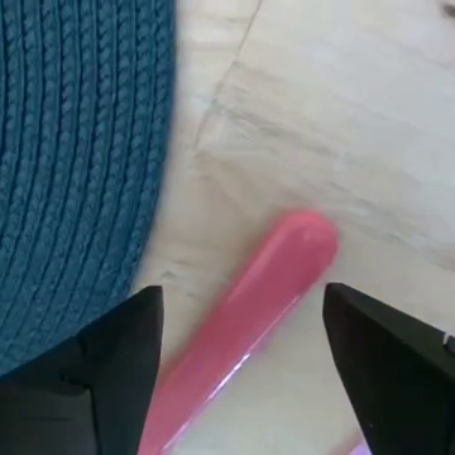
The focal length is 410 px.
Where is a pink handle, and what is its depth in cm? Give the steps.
Location: (292, 259)
Edges: (208, 317), (250, 351)
Size in the image = sqrt((250 - 208)**2 + (351 - 317)**2) = 54 px
Real size ~ 1.7 cm
Distance from the camera = focal length * real size / size in the image = 410 * 1.7 / 54 = 12.9 cm
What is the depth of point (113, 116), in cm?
11.3
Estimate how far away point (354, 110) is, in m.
0.11
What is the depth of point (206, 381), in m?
0.13
